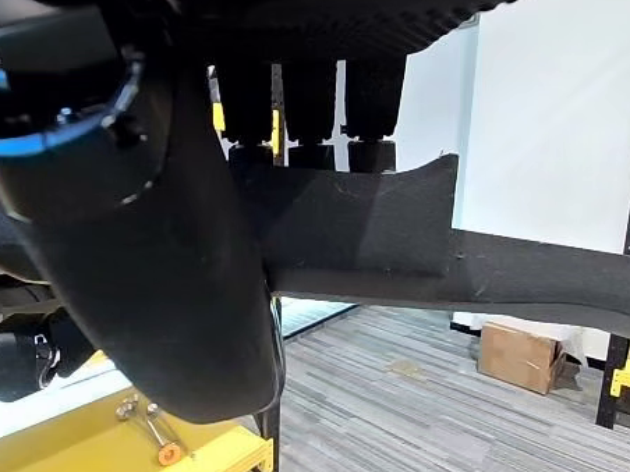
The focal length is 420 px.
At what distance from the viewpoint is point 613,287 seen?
0.114m

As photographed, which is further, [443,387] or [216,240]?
[443,387]

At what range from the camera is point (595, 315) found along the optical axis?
0.112 meters

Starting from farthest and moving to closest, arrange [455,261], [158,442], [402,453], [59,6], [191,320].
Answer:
[402,453] > [158,442] > [455,261] > [191,320] > [59,6]

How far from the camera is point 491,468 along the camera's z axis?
126.9 centimetres

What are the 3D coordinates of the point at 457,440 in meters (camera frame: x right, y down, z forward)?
(0.433, 0.625, 1.383)

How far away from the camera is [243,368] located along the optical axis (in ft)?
0.251

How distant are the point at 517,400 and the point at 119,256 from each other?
182.4cm

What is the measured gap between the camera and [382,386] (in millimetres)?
1656

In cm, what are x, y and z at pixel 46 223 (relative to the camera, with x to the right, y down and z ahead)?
(-3.9, -0.2, 5.7)

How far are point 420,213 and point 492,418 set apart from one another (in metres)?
1.628

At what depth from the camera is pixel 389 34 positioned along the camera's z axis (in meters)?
0.064

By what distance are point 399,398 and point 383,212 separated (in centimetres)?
161.9

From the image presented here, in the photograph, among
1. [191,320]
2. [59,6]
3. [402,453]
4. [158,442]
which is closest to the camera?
[59,6]

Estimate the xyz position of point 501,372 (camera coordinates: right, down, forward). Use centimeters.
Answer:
(71.6, 52.5, 175.6)

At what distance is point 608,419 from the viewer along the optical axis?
152.6 cm

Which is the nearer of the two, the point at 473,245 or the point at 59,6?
the point at 59,6

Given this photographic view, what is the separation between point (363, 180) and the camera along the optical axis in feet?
0.319

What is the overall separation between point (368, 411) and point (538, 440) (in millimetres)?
508

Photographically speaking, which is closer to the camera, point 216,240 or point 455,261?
point 216,240

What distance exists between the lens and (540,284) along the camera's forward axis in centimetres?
10.7

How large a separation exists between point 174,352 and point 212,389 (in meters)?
0.010

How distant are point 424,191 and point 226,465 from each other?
96.9cm
